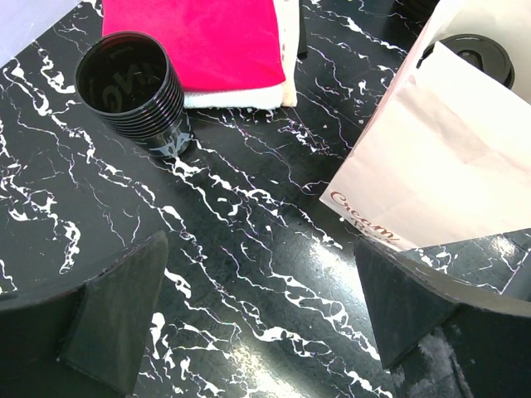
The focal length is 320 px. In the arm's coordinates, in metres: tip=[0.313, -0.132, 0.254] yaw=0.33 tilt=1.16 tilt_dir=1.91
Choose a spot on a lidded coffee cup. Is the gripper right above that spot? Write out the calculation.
Lidded coffee cup: pixel (469, 50)
Where the gripper would land: (269, 278)
Error right in the image ≈ 0.195 m
Error up in the image ≈ 0.209 m
Image right, in the arm's axes = (cos(yaw), sin(yaw)) = (cos(0.33), sin(0.33)) = (0.946, 0.324)
Image up, in the arm's axes = (-sin(yaw), cos(yaw)) = (-0.324, 0.946)
Move = error right × image right + error up × image up = 0.195 × (0.946, 0.324) + 0.209 × (-0.324, 0.946) = (0.117, 0.261) m
New position = tip + move = (0.313, -0.132) + (0.117, 0.261) = (0.430, 0.129) m
Distance to move = √(0.117² + 0.261²) = 0.286 m
Lined up (within 0.02 m)? 0.286 ≥ 0.02, so no
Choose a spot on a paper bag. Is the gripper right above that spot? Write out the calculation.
Paper bag: pixel (431, 166)
Where the gripper would land: (269, 278)
Error right in the image ≈ 0.105 m
Error up in the image ≈ 0.057 m
Image right, in the arm's axes = (cos(yaw), sin(yaw)) = (cos(0.33), sin(0.33)) = (0.946, 0.324)
Image up, in the arm's axes = (-sin(yaw), cos(yaw)) = (-0.324, 0.946)
Move = error right × image right + error up × image up = 0.105 × (0.946, 0.324) + 0.057 × (-0.324, 0.946) = (0.081, 0.088) m
New position = tip + move = (0.313, -0.132) + (0.081, 0.088) = (0.394, -0.044) m
Distance to move = √(0.081² + 0.088²) = 0.120 m
Lined up (within 0.02 m)? 0.120 ≥ 0.02, so no
